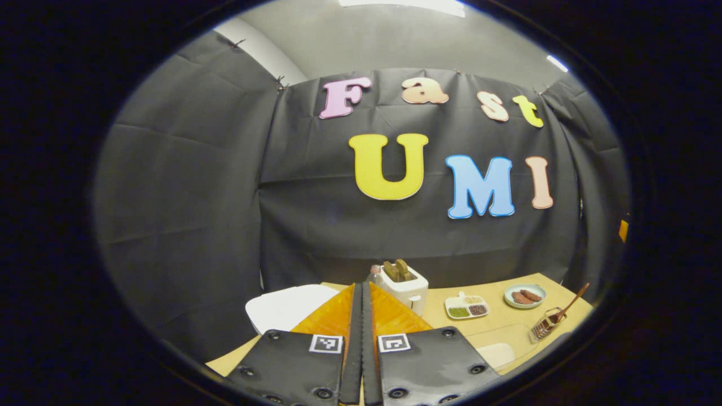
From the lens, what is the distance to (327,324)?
0.266ft

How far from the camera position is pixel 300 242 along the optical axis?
0.853 m

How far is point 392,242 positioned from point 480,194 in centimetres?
48.9

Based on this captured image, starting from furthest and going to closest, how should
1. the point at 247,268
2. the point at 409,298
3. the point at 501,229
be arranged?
the point at 247,268 → the point at 501,229 → the point at 409,298

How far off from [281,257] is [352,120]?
0.910 metres

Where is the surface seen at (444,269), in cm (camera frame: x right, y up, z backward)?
(38.4, -33.5, -73.9)

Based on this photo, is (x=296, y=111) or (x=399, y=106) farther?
(x=296, y=111)

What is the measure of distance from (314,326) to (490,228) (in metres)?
0.888

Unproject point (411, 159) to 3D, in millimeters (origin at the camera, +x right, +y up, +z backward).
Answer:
(219, 240, -759)

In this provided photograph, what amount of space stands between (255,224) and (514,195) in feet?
4.545

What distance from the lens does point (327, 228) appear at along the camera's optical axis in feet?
2.714

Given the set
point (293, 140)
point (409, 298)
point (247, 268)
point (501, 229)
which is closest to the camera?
point (409, 298)

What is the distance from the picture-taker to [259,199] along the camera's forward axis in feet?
2.977

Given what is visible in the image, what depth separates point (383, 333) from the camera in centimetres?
7.1

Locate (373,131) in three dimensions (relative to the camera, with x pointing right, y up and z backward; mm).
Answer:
(54, 412, -803)

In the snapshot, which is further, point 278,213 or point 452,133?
point 278,213

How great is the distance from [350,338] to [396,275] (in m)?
0.561

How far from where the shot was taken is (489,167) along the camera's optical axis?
701 mm

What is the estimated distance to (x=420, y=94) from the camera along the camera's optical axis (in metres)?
0.755

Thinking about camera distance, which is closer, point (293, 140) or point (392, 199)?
point (392, 199)

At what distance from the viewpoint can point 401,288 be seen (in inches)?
19.45

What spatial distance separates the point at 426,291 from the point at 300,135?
102.7 cm

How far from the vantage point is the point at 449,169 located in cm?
74.6
